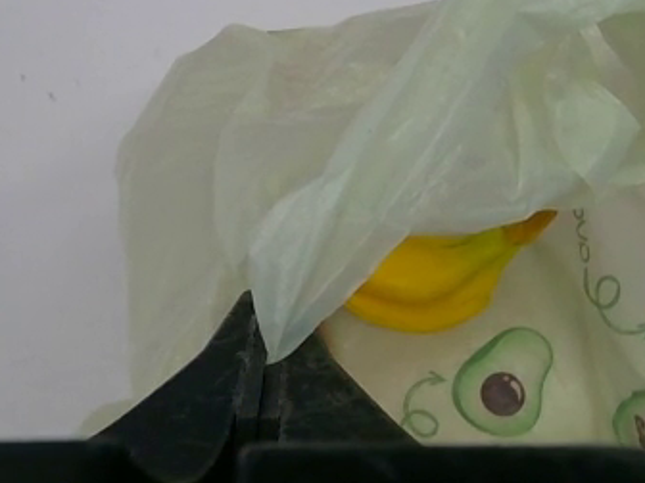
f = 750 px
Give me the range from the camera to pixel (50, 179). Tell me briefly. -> 46.2 cm, roughly.
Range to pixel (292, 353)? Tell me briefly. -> 10.9 cm, roughly.
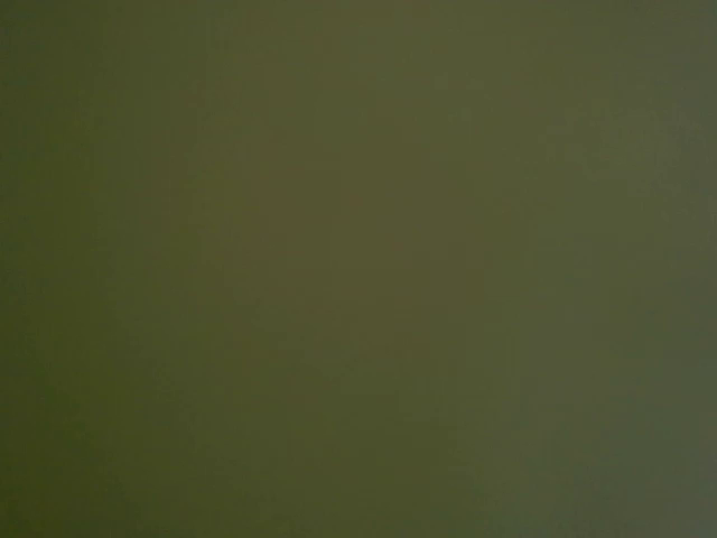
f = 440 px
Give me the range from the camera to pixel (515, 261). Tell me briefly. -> 3.2 cm, roughly.
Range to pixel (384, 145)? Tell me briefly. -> 3.6 cm, roughly.
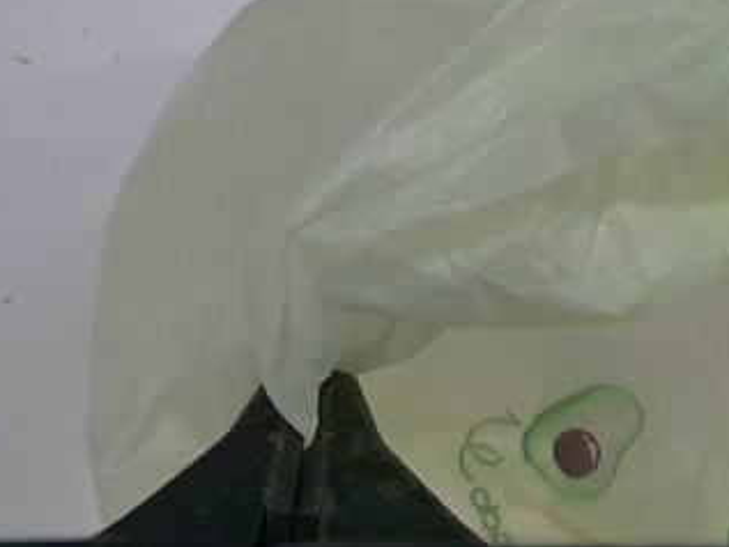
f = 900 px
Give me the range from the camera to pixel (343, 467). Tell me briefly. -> 9.7 cm, roughly.
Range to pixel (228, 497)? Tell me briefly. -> 8.9 cm, roughly.
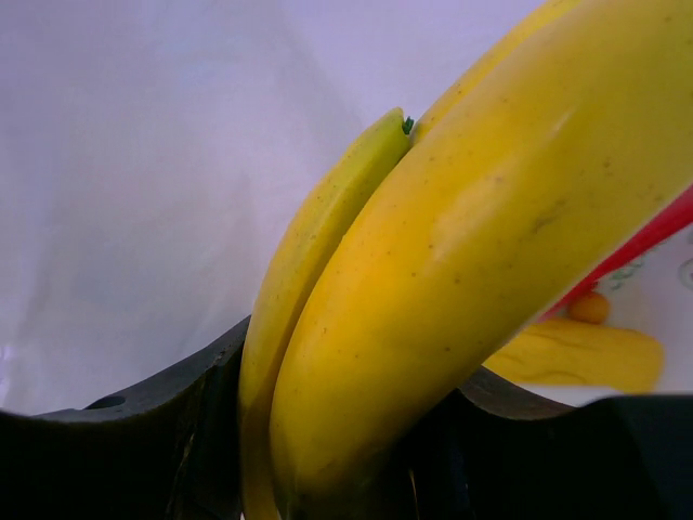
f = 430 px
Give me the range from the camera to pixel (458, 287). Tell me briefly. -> 6.2 cm, roughly.
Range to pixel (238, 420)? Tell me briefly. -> 10.0 cm, roughly.
